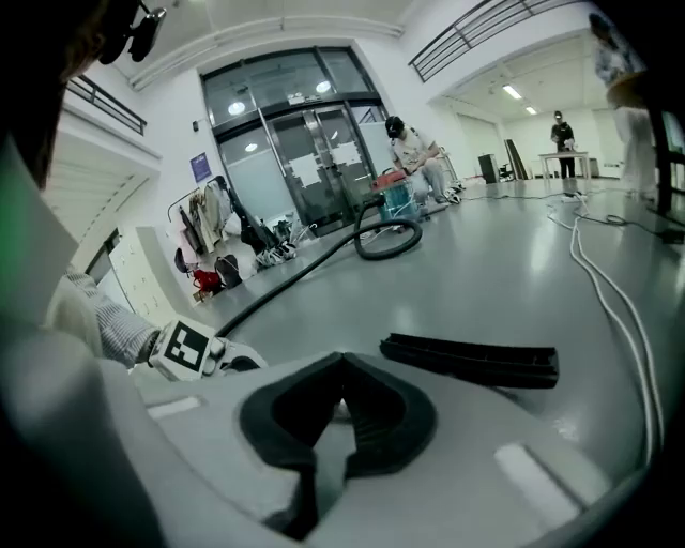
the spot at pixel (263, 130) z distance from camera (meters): 2.23
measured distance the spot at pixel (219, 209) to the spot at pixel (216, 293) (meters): 1.21
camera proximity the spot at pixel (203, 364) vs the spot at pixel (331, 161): spot at pixel (203, 364)
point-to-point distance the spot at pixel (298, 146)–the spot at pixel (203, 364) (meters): 3.43
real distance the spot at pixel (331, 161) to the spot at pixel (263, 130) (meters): 1.43
